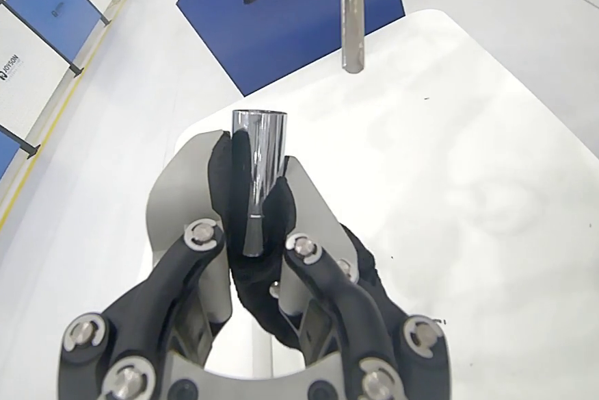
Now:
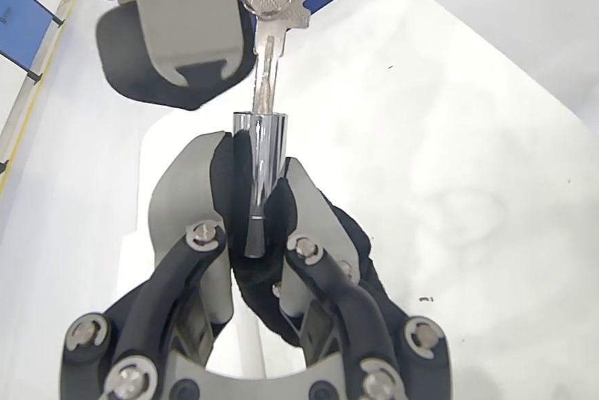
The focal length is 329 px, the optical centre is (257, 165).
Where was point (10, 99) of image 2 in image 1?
[50, 88]
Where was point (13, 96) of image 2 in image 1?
[53, 86]
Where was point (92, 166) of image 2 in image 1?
[118, 160]
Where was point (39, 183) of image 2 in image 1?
[65, 170]
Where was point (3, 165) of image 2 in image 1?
[34, 149]
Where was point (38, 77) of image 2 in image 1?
[79, 71]
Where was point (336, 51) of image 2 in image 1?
[372, 78]
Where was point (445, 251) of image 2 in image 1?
[459, 279]
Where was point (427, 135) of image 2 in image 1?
[452, 167]
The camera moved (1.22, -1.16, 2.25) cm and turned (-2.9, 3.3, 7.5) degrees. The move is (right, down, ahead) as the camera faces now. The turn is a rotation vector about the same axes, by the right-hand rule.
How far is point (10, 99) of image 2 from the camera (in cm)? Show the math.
Same point in image 1: (50, 88)
Lens distortion: too large to triangulate
Depth by eye: about 360.4 cm
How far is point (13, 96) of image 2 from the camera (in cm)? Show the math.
Same point in image 1: (53, 86)
Lens distortion: too large to triangulate
Depth by eye: about 364.6 cm
